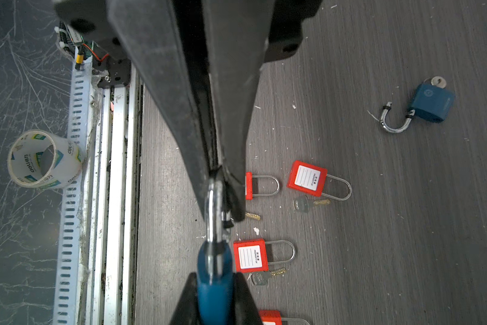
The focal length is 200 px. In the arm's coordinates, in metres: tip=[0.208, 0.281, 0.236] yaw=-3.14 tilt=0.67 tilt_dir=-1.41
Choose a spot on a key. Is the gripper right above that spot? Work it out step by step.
Key: at (438, 81)
Going straight down, the gripper lands at: (232, 230)
Error right in the picture ≈ 0.304 m
Error up in the picture ≈ 0.202 m
Picture right, in the arm's axes = (cos(yaw), sin(yaw)) = (cos(-3.14), sin(-3.14)) = (-1.000, -0.002)
Picture up, in the arm's axes = (-sin(yaw), cos(yaw)) = (0.002, -1.000)
Move = error right × picture right + error up × picture up = 0.304 × (-1.000, -0.002) + 0.202 × (0.002, -1.000) = (-0.304, -0.203) m
New position = tip + move = (0.208, 0.281) + (-0.304, -0.203) = (-0.096, 0.078) m
Distance to move = √((-0.304)² + (-0.203)²) = 0.366 m
Lined up (within 0.02 m)? 0.366 ≥ 0.02, so no
